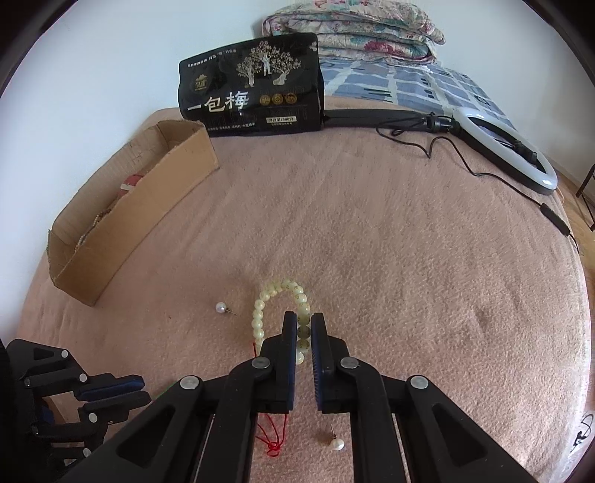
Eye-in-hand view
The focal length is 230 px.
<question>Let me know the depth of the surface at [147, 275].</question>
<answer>19.3 cm</answer>
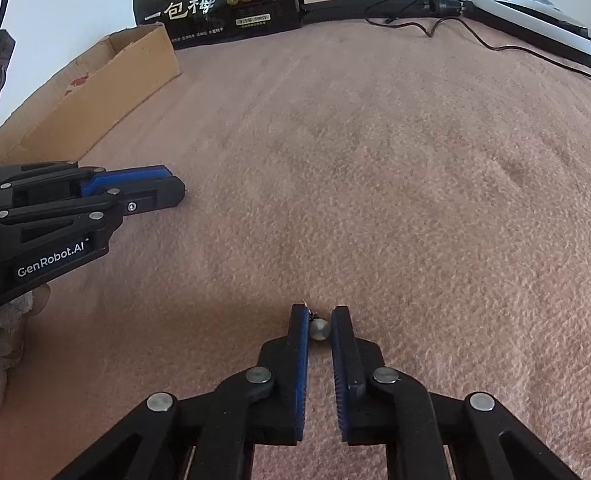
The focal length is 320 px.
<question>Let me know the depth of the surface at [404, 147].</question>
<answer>17.2 cm</answer>
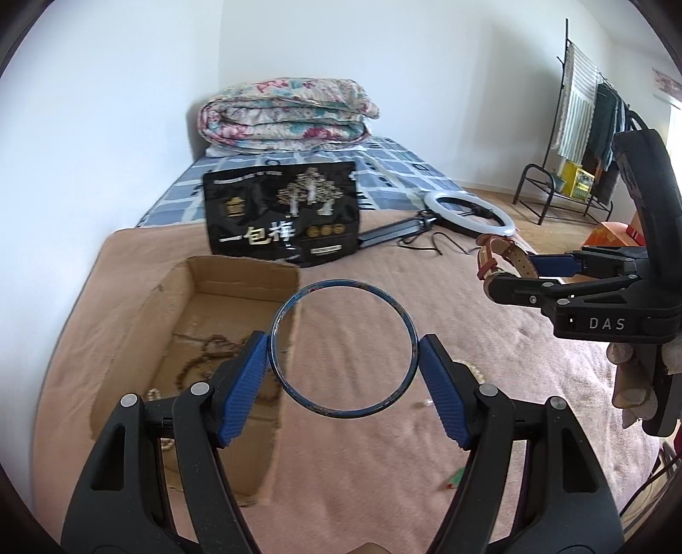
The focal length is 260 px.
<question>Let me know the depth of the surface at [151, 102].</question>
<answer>49.0 cm</answer>
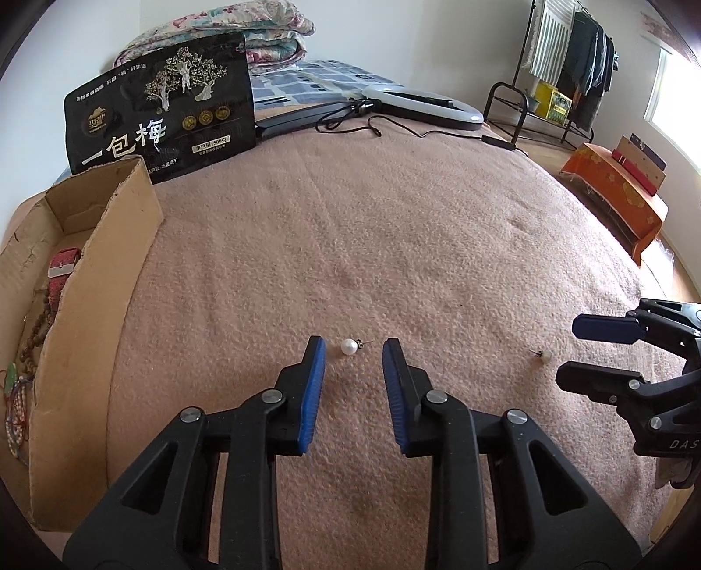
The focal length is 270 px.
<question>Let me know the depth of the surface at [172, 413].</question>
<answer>10.2 cm</answer>
